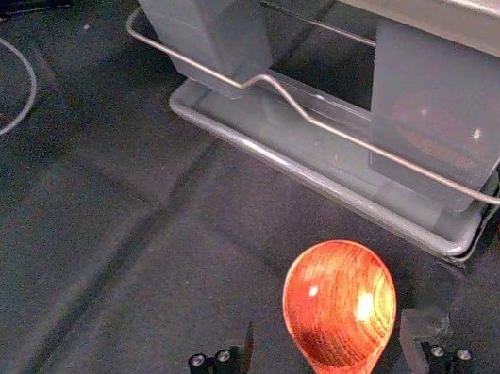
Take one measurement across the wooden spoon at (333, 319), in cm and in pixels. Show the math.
Physical span: about 5.7 cm
Endpoints: (285, 319), (393, 319)
Span in pixels = 393 - 285 = 108 px
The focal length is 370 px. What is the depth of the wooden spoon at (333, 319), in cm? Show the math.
Depth = focal length * physical span / span in pixels = 370 * 5.7 / 108 = 19.5 cm
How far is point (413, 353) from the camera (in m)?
0.14
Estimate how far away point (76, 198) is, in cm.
27.3
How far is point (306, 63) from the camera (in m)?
0.31
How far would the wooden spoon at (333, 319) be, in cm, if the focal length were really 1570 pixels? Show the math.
Depth = focal length * physical span / span in pixels = 1570 * 5.7 / 108 = 82.9 cm
